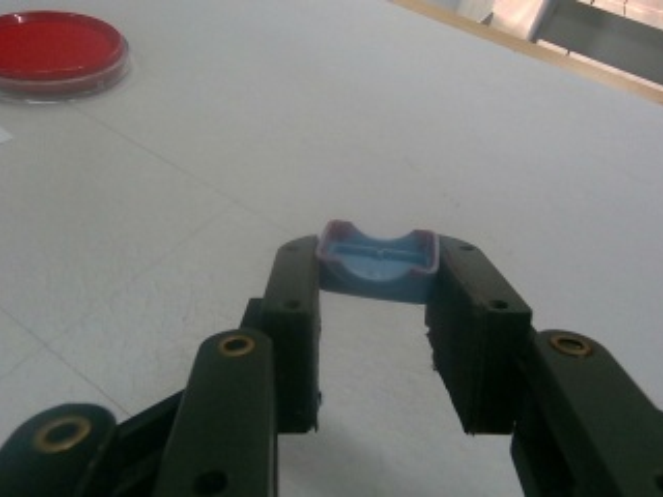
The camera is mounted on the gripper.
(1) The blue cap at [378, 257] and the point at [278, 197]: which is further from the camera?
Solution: the point at [278, 197]
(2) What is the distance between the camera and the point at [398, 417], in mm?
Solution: 145 mm
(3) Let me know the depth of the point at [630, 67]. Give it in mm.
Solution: 1423 mm
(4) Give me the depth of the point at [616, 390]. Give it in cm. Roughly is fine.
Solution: 6 cm
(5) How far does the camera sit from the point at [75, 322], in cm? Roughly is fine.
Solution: 15 cm
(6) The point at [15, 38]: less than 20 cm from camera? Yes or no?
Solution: no
